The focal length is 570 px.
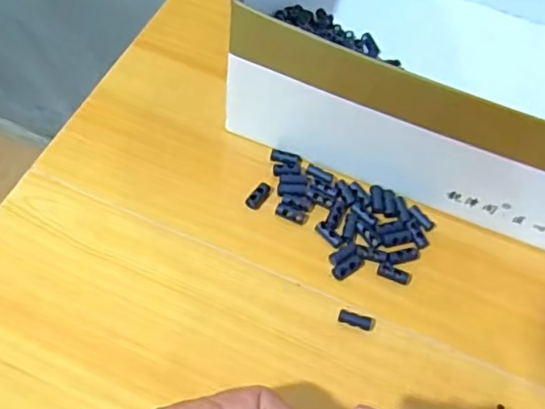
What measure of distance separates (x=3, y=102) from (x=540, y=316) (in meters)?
0.86

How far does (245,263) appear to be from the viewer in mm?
344

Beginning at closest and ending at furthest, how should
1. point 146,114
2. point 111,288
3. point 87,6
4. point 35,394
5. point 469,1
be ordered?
point 35,394, point 111,288, point 146,114, point 469,1, point 87,6

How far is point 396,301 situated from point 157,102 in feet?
0.69

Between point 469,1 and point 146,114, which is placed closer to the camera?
point 146,114

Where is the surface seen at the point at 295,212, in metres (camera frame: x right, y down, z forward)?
(0.014, 0.005, 0.363)

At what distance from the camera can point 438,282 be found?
1.155 ft

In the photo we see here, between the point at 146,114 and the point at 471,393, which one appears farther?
the point at 146,114

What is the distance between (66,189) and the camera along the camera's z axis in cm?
35.7

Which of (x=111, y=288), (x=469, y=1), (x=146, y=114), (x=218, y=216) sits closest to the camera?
(x=111, y=288)

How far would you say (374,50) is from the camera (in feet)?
1.44

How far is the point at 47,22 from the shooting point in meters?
0.72

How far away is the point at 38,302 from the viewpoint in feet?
1.04

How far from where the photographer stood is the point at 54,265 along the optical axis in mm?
328

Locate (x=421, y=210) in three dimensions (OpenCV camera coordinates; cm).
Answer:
(9.6, 0.4, 37.4)

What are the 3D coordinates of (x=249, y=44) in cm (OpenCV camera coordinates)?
(-1.3, -9.1, 32.2)

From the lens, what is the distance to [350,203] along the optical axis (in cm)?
36.9

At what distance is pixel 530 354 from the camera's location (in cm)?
33.4

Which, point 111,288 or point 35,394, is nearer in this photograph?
point 35,394

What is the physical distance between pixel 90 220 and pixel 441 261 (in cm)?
21.9

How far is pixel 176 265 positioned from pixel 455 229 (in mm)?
181

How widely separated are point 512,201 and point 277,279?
0.485ft

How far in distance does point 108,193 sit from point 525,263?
0.886 feet
